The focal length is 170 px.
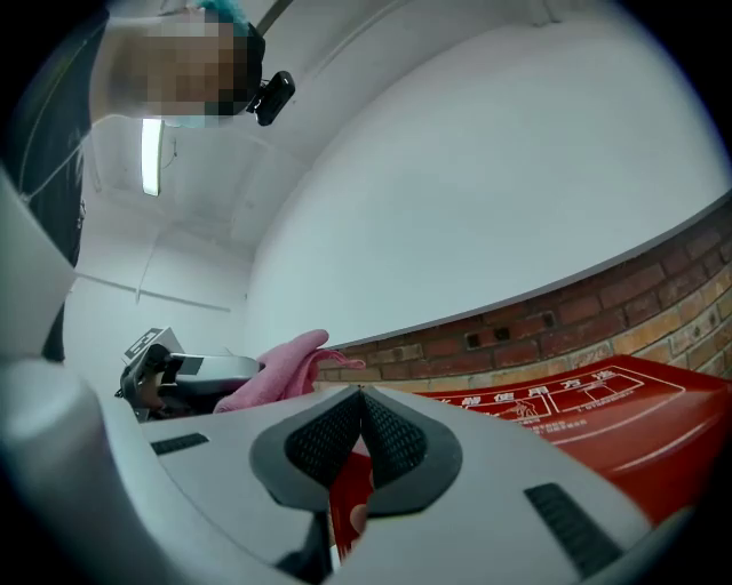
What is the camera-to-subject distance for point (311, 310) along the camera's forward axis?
0.759 metres

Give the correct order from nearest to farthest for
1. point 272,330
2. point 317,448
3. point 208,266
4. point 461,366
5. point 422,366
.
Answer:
point 317,448 → point 461,366 → point 422,366 → point 272,330 → point 208,266

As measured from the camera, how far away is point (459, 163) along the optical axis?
0.373m

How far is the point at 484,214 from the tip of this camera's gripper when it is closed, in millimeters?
434

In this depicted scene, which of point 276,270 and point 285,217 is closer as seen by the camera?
point 276,270

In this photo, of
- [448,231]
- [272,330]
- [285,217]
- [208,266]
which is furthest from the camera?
[208,266]

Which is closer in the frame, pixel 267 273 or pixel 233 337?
pixel 267 273

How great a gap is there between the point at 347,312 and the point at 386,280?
0.179 m

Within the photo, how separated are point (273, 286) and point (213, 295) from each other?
1.430 metres

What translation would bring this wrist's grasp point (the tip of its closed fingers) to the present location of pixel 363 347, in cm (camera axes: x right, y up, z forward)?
(1.3, -13.5, 58.3)

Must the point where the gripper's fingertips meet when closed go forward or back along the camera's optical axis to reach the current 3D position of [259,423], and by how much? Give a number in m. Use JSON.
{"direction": "back", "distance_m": 0.046}

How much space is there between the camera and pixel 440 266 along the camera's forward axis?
376 mm

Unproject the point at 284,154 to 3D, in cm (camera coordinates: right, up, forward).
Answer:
(-71.3, 135.9, 122.5)

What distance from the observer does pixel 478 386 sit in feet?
1.224

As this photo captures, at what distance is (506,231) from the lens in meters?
0.280

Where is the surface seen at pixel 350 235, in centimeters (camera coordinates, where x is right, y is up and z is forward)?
(-4.4, 26.3, 65.8)

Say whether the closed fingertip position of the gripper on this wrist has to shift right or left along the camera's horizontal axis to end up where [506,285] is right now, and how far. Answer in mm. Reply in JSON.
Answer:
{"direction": "right", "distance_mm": 281}

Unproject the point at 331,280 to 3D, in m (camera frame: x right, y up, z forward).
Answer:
(-0.125, 0.087, 0.693)

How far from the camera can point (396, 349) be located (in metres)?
0.581

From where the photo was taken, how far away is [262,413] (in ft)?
0.230

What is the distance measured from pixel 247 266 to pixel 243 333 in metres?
1.023

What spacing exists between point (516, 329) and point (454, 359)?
18.1cm

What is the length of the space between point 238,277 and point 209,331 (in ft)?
2.886

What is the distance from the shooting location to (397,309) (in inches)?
17.31

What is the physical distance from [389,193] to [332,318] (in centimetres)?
50.0

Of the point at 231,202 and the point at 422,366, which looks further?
the point at 231,202

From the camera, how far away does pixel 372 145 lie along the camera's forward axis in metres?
0.708
